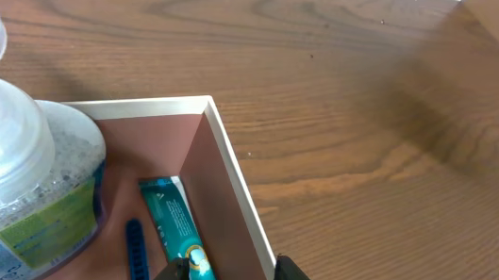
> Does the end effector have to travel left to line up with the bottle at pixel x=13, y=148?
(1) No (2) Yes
2
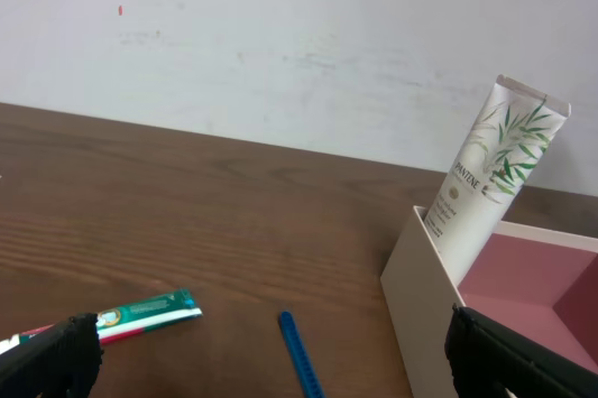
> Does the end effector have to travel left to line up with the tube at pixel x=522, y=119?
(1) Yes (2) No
2
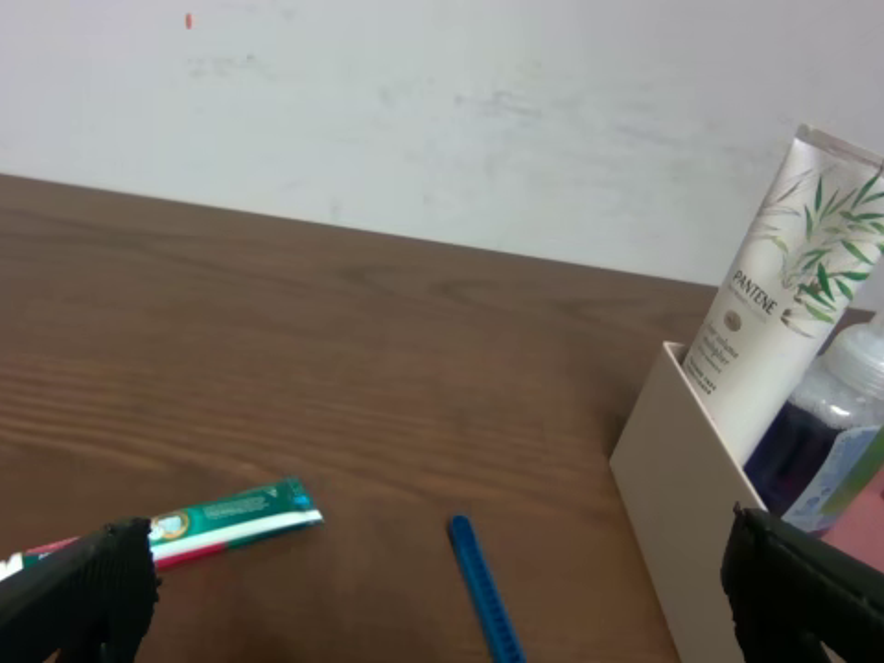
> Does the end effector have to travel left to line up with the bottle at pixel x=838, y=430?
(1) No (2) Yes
1
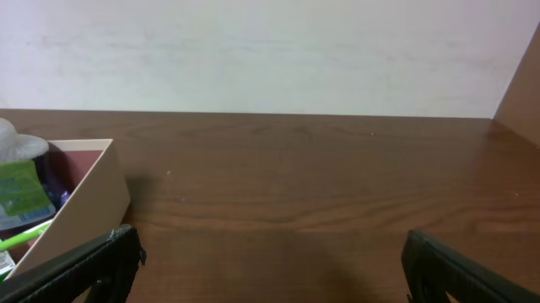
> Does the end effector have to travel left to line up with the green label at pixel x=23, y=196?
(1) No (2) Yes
2
